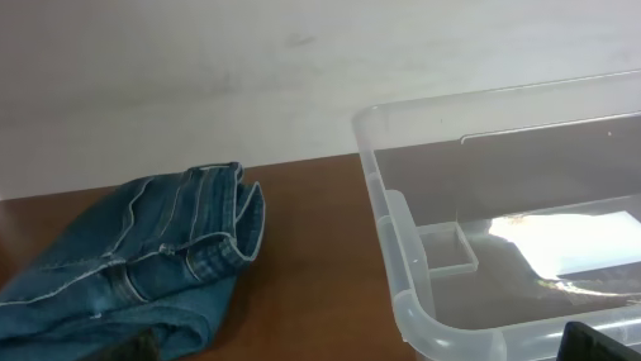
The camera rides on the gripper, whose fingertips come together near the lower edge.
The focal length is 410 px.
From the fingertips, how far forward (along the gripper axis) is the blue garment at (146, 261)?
19.5 centimetres

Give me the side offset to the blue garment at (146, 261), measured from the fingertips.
16.8 centimetres to the left

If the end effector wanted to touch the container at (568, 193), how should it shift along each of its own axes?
21.1 centimetres to the right / 10.6 centimetres down / 31.1 centimetres forward

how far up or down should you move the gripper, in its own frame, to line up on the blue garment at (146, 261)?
11.1 centimetres down

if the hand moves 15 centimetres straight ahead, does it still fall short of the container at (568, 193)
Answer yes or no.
yes

